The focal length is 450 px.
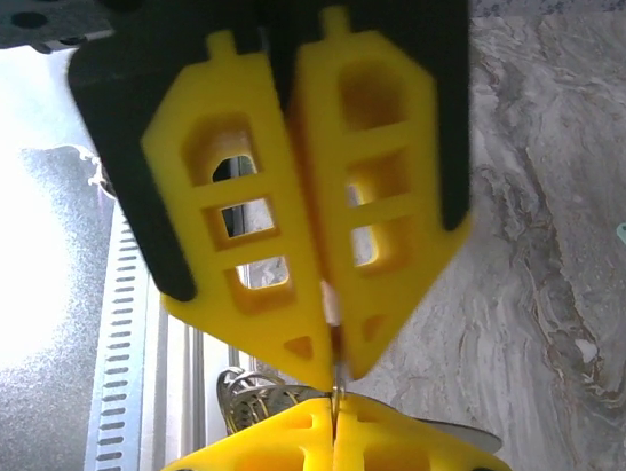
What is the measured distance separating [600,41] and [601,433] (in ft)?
1.898

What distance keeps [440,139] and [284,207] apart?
2.6cm

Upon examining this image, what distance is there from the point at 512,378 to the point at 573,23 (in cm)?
59.4

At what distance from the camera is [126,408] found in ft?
1.161

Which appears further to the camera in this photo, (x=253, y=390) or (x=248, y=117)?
(x=253, y=390)

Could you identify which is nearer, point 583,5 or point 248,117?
point 248,117

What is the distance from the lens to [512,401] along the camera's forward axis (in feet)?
1.172

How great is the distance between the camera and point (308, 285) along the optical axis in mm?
74

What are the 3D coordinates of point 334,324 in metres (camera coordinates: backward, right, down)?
(-0.082, 0.004, 0.016)

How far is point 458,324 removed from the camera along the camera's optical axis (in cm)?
39.5

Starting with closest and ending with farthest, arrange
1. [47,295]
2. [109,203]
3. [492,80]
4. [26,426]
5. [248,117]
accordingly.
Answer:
[248,117], [26,426], [47,295], [109,203], [492,80]

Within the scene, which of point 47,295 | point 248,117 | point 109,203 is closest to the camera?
point 248,117

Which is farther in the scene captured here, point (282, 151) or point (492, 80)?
point (492, 80)

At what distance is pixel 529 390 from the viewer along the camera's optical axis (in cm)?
36.3

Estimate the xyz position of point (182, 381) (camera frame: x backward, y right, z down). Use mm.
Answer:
(-366, -107, 120)

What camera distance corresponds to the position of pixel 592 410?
353 millimetres

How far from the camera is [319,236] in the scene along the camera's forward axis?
74mm

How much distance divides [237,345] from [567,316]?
1.353ft

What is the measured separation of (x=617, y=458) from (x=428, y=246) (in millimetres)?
379

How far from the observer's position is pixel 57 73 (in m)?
0.583

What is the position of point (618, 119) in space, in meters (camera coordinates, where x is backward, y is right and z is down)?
(-0.557, 0.389, -0.148)

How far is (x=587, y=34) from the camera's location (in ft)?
2.182

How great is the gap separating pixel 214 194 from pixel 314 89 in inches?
0.80
